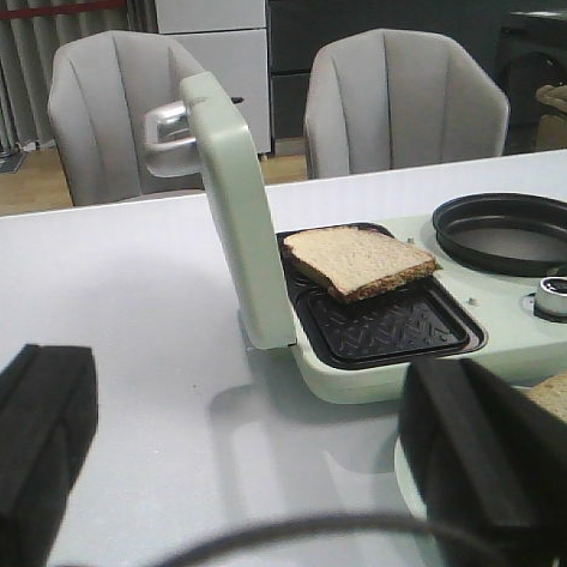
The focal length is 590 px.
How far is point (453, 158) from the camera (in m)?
1.42
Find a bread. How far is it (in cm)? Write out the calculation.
Pixel: (356, 261)
Edges: (298, 269), (431, 255)
Span in the image = √((431 - 298)² + (269 - 255)²) = 134 px
Real span ≈ 12.2 cm
Depth = focal length · real span / span in the image = 590 · 12.2 / 134 = 53.7 cm
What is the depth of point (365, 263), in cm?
54.6
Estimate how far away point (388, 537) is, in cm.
37.0
